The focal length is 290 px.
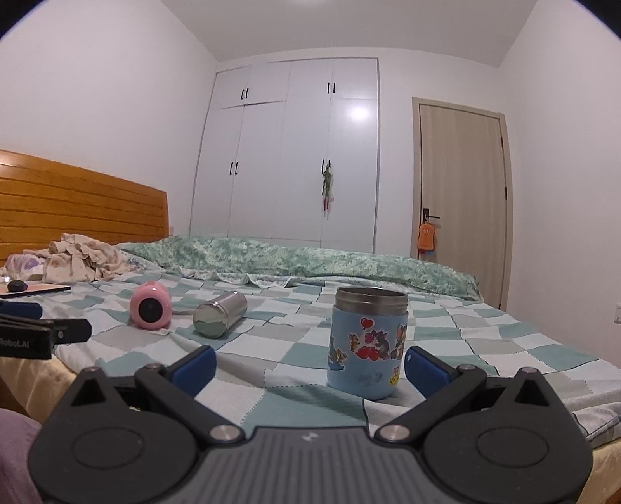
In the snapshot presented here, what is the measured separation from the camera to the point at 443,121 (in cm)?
202.4

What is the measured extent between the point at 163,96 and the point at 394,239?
224.5cm

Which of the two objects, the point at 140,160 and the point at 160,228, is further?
the point at 160,228

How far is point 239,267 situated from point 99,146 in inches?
52.27

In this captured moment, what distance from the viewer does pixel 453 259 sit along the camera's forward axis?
2099 mm

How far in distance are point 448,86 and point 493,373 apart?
106.16 inches

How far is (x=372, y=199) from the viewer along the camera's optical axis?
7.203ft

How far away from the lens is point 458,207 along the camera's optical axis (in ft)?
6.770

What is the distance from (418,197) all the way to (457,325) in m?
1.780

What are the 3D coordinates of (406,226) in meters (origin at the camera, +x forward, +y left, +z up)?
(2.157, -0.728, 0.414)

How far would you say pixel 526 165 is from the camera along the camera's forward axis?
171.2 cm

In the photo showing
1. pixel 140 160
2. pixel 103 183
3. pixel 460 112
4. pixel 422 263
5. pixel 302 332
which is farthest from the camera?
pixel 460 112

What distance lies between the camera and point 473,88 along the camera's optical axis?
1.927 metres

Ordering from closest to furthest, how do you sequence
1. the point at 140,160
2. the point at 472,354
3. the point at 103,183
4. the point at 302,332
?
the point at 472,354, the point at 302,332, the point at 103,183, the point at 140,160

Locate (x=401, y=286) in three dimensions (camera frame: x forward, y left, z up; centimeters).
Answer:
(104.2, -32.6, -2.8)

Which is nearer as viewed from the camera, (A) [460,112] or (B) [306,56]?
(A) [460,112]

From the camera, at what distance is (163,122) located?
187.4 centimetres

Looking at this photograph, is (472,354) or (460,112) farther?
(460,112)

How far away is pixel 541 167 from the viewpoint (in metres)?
1.489

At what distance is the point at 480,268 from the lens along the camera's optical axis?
2.058 meters

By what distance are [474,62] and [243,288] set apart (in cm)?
295.4

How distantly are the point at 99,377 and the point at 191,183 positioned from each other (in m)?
2.777

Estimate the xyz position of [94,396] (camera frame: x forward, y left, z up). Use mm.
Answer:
(67, 71, -38)
